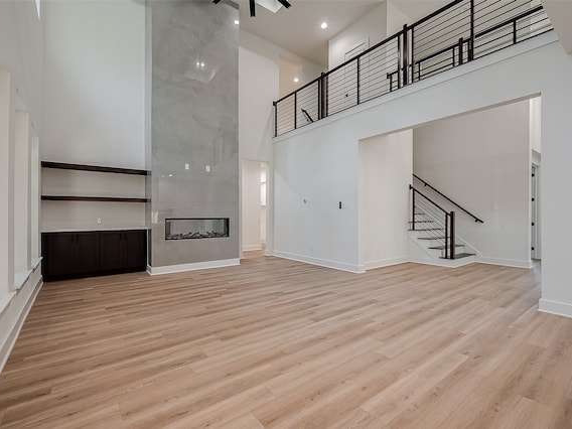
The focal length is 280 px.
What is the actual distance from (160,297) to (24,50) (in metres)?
3.27

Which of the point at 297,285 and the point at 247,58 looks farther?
the point at 247,58

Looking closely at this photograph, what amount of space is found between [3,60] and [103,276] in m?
3.85

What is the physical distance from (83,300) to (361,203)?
4.74 metres

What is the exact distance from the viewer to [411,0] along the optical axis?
6419 mm

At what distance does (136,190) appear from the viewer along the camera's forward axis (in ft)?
19.0

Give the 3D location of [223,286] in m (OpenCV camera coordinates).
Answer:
(-0.99, 1.13, 4.40)

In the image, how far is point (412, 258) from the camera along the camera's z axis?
6.59m

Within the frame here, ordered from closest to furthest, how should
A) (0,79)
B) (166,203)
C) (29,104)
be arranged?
(0,79)
(29,104)
(166,203)

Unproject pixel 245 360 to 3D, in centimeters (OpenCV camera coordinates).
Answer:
(-32, 112, 217)

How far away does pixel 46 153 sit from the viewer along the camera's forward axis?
494 cm

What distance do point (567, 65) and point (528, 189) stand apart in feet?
12.0

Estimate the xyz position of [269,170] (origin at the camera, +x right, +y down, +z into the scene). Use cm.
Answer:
(-47, -120, 778)

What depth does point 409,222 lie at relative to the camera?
22.0 ft

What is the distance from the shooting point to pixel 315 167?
6513mm

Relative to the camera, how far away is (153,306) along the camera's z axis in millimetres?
3401

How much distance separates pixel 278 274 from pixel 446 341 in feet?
10.3

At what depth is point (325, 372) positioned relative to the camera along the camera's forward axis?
2025 millimetres

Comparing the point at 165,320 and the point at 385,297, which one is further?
the point at 385,297

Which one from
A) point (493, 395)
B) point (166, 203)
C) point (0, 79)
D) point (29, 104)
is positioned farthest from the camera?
point (166, 203)

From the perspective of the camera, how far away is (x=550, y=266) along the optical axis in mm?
3332

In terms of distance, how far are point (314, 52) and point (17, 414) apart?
9.74m

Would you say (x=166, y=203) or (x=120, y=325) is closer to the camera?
(x=120, y=325)
